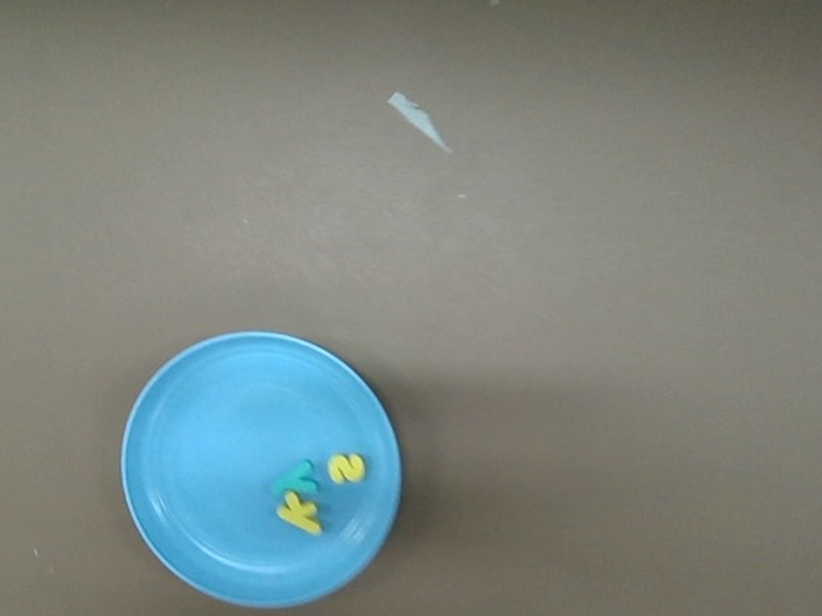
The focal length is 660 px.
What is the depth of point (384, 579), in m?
0.491
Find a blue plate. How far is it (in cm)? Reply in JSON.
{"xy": [248, 405], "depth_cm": 47.6}
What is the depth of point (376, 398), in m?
0.447
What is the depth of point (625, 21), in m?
0.424
